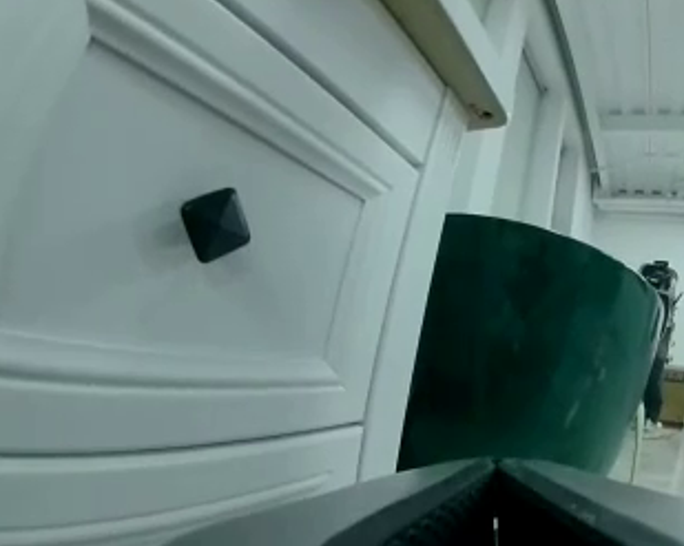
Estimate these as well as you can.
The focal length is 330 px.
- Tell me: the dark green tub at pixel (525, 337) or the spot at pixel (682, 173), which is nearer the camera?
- the dark green tub at pixel (525, 337)
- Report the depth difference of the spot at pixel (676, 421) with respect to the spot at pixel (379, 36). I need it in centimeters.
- 124.9 centimetres
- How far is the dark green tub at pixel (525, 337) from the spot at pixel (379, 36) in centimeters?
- 40.3 centimetres
